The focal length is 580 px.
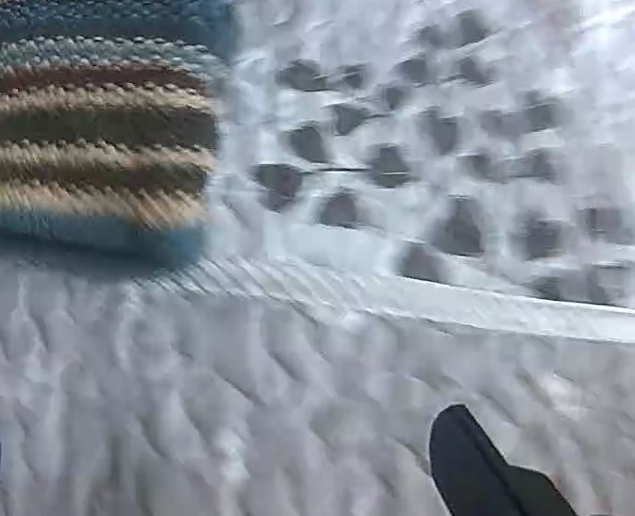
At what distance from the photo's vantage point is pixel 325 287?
0.22 m

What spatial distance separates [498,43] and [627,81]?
74 mm

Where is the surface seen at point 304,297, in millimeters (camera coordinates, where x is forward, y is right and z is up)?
(215, -5, -15)

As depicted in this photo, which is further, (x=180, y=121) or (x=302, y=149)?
(x=302, y=149)

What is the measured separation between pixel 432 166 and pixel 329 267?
6.2cm

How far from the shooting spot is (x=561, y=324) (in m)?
0.22

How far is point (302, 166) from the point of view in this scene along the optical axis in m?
0.23

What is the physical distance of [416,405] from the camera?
202 millimetres

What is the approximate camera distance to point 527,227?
229 mm

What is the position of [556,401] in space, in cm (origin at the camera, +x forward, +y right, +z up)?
(20.7, 9.5, -5.4)

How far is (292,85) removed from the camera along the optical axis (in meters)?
0.24

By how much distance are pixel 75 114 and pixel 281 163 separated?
0.08 m

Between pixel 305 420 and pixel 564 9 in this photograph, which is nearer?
pixel 305 420

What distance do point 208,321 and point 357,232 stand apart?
2.60 inches

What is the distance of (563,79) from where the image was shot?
0.26 metres

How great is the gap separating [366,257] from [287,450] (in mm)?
78

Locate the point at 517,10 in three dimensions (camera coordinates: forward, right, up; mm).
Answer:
(271, 109, 127)

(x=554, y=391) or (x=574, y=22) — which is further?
(x=574, y=22)

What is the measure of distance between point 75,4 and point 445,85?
0.534 ft

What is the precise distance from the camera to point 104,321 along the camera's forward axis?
204mm

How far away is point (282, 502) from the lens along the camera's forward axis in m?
0.18
